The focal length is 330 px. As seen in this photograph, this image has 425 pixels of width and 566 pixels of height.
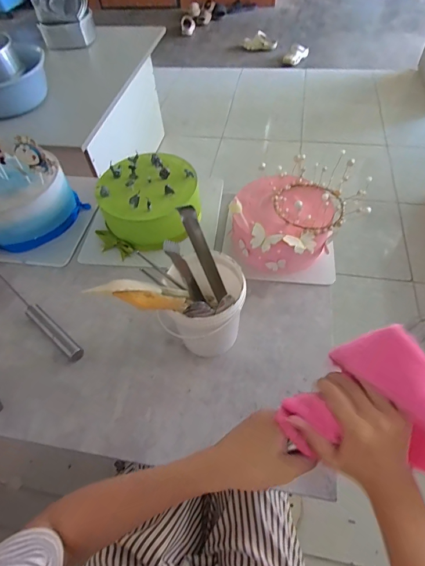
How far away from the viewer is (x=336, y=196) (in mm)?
588

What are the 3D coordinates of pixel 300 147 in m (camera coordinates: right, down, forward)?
(0.419, -0.646, 1.572)

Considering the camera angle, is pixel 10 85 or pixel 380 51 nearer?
pixel 10 85

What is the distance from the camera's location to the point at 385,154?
1.480 metres

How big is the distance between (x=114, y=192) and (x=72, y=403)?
0.373 meters

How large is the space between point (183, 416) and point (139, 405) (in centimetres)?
6.9

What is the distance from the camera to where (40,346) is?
543 millimetres

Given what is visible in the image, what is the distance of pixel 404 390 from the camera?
29.2 cm

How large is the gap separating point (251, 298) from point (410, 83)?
2.086m

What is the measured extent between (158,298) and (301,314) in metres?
0.311

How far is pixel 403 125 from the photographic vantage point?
1.616 metres

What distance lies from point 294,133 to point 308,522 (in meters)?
1.631

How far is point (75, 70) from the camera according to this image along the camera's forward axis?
4.714 ft

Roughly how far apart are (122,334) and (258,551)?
36.1 centimetres

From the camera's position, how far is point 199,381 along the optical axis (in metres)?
0.504

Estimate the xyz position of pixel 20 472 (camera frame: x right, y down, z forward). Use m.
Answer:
(-0.507, 0.502, 0.872)

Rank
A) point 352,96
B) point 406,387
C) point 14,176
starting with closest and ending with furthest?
point 406,387 → point 14,176 → point 352,96

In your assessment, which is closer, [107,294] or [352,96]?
[107,294]

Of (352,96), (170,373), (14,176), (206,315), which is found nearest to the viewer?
(206,315)

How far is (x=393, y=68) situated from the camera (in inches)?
76.35

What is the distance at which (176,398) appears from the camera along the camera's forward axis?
49.3cm

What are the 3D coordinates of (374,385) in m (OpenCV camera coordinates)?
(0.150, 0.095, 0.305)

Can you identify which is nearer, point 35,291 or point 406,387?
point 406,387
